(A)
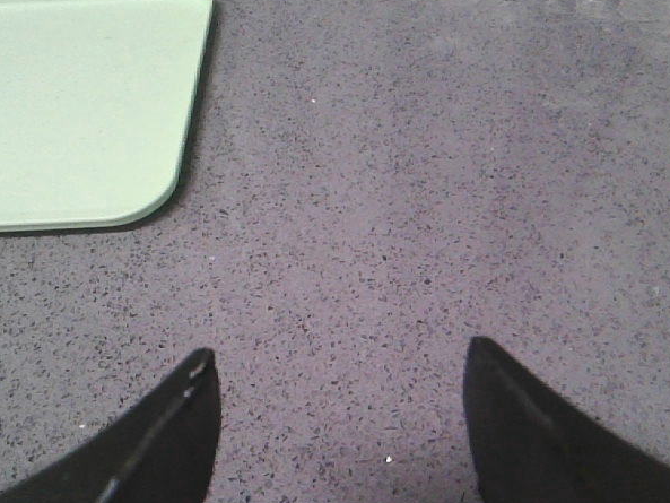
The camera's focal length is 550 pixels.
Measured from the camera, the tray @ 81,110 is 386 mm away.
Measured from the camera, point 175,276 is 299 mm away.
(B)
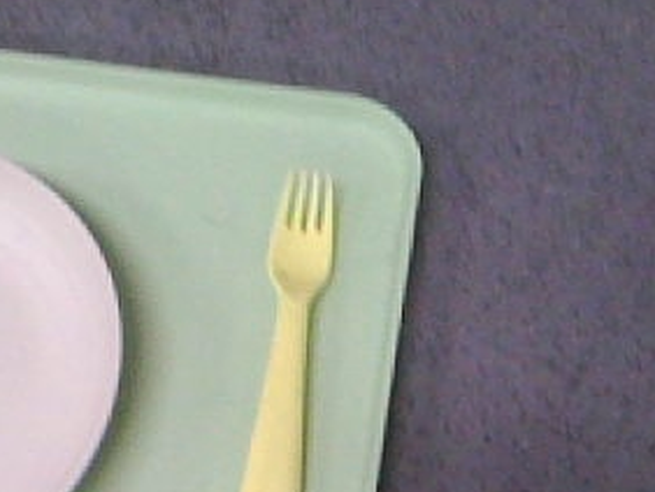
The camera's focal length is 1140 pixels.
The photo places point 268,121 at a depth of 489 mm.
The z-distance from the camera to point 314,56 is 509 mm.
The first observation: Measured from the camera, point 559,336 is 267 mm away.
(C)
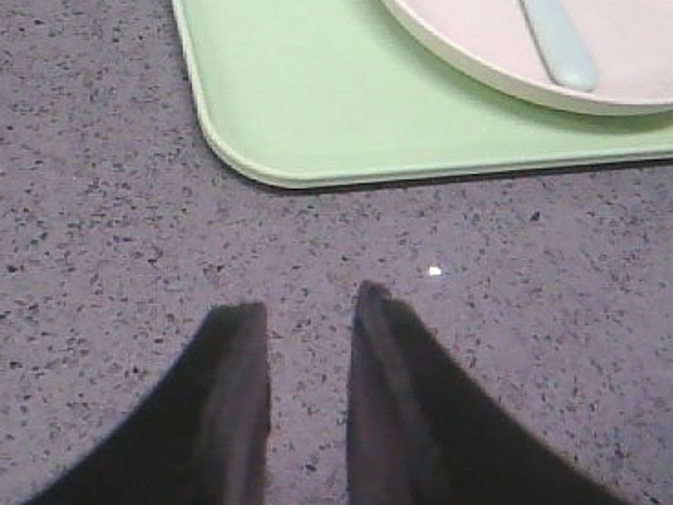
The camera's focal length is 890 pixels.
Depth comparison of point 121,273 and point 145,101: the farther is point 145,101.
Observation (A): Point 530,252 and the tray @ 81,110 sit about 309 mm from each other.
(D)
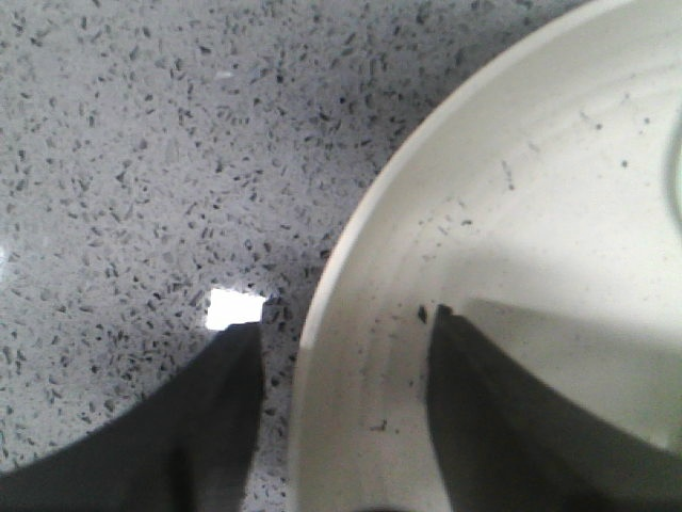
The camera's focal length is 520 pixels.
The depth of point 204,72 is 135 mm.
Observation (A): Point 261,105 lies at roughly 383 mm from the camera.
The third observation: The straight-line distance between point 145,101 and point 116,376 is 115 mm.
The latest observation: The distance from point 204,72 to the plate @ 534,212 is 90 mm.
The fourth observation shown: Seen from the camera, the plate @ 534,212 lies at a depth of 126 mm.
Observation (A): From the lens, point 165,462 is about 82 mm away.
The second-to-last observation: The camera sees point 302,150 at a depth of 341 mm.
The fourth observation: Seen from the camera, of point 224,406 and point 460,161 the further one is point 460,161.
